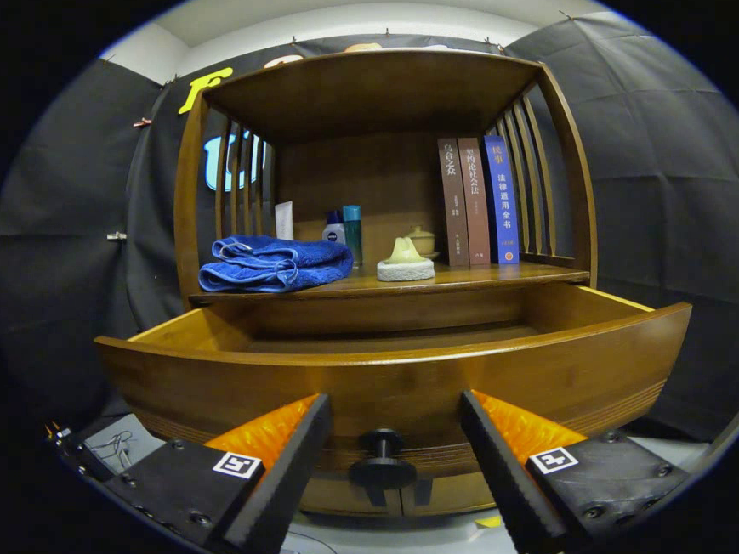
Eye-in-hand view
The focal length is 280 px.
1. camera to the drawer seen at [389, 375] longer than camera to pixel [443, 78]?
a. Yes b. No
b.
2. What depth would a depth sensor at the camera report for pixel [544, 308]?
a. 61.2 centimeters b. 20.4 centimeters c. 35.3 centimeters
c.
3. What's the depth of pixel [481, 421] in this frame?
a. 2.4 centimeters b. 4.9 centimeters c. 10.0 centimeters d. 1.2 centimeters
c.
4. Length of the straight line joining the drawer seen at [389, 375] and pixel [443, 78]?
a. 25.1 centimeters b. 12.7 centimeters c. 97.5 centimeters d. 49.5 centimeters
d.
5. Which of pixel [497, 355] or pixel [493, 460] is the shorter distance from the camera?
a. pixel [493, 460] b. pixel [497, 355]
a.
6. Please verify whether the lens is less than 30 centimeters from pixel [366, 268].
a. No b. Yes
a.
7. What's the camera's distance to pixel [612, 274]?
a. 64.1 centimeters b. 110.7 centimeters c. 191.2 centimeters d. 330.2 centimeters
a.
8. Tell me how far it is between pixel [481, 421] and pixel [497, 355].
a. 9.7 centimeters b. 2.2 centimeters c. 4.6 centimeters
c.
